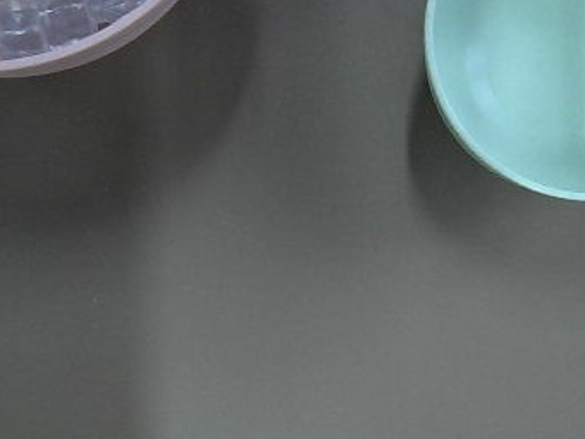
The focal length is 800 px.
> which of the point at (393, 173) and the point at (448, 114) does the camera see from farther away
the point at (393, 173)
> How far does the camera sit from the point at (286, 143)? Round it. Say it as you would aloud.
thirty-seven centimetres
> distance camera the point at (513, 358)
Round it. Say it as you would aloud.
thirty-seven centimetres
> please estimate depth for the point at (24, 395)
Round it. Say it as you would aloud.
thirty-six centimetres
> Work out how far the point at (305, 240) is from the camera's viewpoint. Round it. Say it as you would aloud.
thirty-seven centimetres
